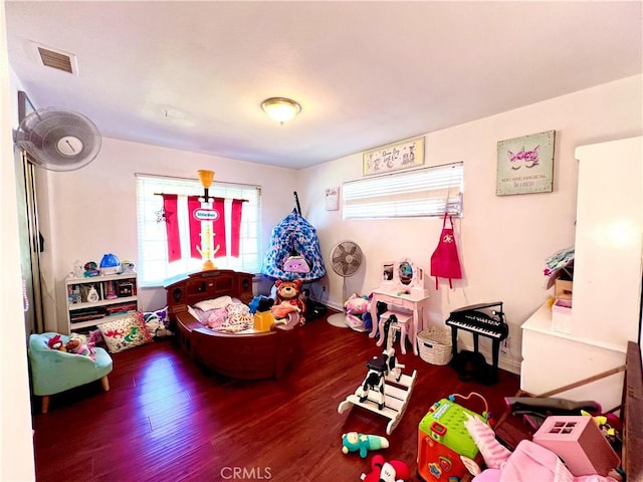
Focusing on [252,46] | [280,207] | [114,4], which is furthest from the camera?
[280,207]

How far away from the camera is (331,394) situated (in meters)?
2.12

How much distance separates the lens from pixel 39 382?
1.84 m

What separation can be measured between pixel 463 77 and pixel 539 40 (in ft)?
1.40

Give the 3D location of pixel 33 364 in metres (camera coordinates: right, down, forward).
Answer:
(-2.02, 0.86, 1.84)

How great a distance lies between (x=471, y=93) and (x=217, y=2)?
184cm

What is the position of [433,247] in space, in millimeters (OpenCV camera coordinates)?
(1243, 72, 2920)

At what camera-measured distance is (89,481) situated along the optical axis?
1394 mm

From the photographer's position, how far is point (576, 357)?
5.39 feet

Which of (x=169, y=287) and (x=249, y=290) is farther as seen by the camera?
(x=249, y=290)

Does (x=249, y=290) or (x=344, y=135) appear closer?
(x=344, y=135)

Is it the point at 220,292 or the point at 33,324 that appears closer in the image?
the point at 33,324

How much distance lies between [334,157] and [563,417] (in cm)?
352

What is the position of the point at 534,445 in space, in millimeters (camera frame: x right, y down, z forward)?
(903, 865, 1113)

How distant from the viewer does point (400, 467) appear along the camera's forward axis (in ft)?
4.58

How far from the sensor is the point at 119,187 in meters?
3.18

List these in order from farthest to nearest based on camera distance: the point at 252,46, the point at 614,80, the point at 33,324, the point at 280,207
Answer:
the point at 280,207 → the point at 33,324 → the point at 614,80 → the point at 252,46

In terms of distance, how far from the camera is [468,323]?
2.38 m

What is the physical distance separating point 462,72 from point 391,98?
1.72 feet

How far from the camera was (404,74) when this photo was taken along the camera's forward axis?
1.77m

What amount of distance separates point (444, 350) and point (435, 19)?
254 cm

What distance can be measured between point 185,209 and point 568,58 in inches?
158

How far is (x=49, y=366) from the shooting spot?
1.88 metres
